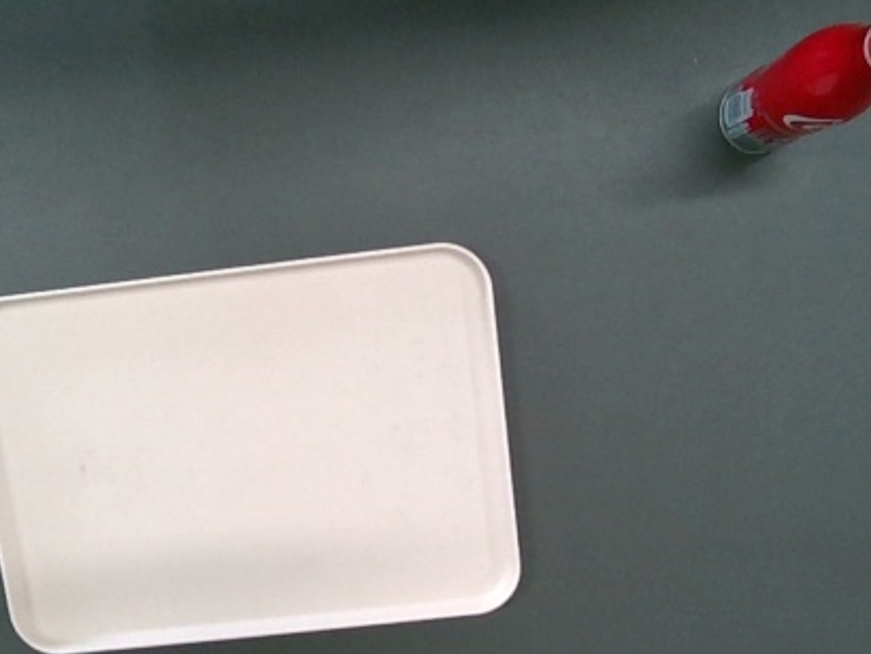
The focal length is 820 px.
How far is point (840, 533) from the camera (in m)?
0.590
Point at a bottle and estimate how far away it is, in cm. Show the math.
Location: (833, 73)
Edges: (807, 36), (858, 114)
Apparent span = √((858 - 807)² + (114 - 36)²) = 93 px
Real span ≈ 5.1 cm
Depth = focal length · real span / apparent span = 820 · 5.1 / 93 = 45.0 cm
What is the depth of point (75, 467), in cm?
59.9
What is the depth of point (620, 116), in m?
0.557
